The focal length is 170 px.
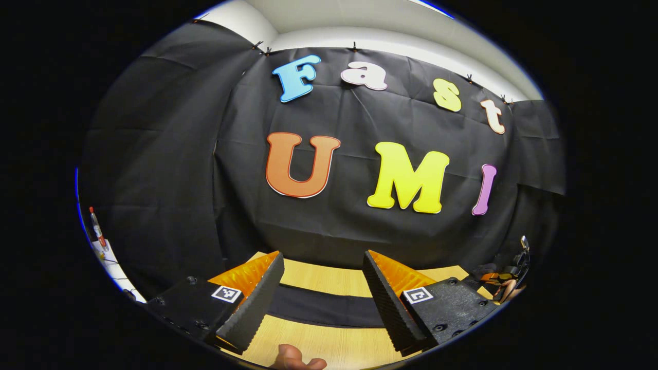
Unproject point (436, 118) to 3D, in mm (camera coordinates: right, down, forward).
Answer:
(464, -330, 534)

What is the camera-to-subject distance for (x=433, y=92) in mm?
522

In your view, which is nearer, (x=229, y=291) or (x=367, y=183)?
(x=229, y=291)

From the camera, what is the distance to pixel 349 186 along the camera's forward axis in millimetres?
608

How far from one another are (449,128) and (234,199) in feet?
3.308

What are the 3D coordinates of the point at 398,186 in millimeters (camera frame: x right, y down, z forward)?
(266, 0, 579)

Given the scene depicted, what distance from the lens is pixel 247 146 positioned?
629mm

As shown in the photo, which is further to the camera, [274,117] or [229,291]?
[274,117]

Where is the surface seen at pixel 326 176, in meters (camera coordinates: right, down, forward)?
(-0.006, -0.044, 0.617)

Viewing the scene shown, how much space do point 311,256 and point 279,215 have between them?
0.243m

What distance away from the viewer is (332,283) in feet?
1.616

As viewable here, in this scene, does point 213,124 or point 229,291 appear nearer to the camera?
point 229,291

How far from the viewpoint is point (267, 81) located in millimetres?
665

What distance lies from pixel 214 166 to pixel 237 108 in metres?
0.329

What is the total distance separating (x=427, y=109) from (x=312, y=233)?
775mm

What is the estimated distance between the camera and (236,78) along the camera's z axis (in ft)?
1.961

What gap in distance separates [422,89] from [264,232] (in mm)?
1036

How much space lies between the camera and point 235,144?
61.6 centimetres

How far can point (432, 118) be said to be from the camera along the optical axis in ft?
1.769

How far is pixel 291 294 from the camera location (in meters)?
0.407

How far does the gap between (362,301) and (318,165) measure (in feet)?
1.875
